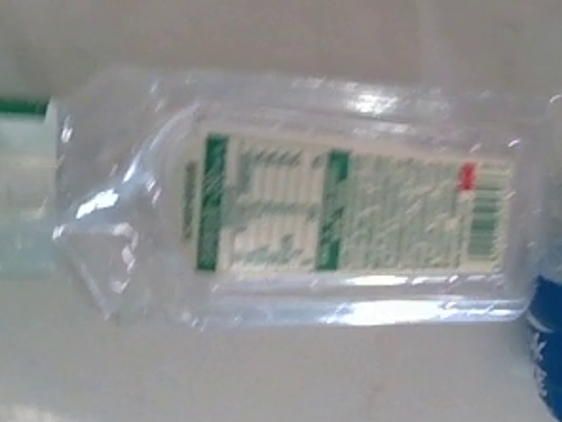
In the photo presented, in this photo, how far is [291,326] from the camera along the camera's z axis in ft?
0.736

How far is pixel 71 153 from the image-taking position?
15.7 cm

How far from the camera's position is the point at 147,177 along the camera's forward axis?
0.153 meters

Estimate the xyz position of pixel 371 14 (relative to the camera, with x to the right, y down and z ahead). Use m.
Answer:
(0.026, -0.057, 0.214)

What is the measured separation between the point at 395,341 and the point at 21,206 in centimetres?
12.7

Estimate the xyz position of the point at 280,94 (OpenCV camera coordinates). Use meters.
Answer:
(0.000, -0.033, 0.211)

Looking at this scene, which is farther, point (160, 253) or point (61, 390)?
point (61, 390)

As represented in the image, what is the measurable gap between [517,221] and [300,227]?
0.051 metres

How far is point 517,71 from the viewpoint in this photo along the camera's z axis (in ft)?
0.756

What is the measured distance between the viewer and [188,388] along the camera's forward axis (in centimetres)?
22.0

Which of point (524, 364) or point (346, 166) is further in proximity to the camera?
point (524, 364)

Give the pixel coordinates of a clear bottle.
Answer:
(297, 219)

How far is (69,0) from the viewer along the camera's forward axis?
192mm

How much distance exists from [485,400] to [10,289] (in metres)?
0.153

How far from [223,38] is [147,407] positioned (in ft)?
0.347

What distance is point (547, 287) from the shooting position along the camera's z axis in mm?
212

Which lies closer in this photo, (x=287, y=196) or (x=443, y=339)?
(x=287, y=196)

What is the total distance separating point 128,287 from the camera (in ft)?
0.518
